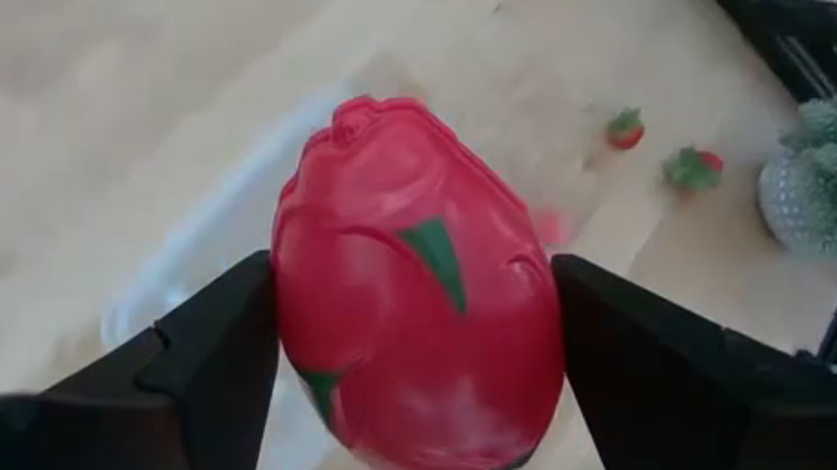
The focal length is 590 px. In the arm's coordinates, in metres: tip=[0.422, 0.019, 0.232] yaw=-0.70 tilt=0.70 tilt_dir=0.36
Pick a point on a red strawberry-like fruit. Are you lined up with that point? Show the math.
Red strawberry-like fruit: pixel (692, 169)
Going straight down, the gripper lands at: (427, 286)
Offset right in the image ≈ 0.343 m
Offset up in the image ≈ 0.113 m
Image right, in the arm's axes = (cos(yaw), sin(yaw)) = (cos(-0.70), sin(-0.70)) = (0.765, -0.644)
Image up, in the arm's axes = (-sin(yaw), cos(yaw)) = (0.644, 0.765)
Move = offset right × image right + offset up × image up = 0.343 × (0.765, -0.644) + 0.113 × (0.644, 0.765) = (0.335, -0.134) m
Target = tip + move = (0.422, 0.019) + (0.335, -0.134) = (0.757, -0.115) m
Length of the move = √(0.335² + (-0.134)²) = 0.361 m
Lined up (within 0.02 m)? 0.361 ≥ 0.02, so no
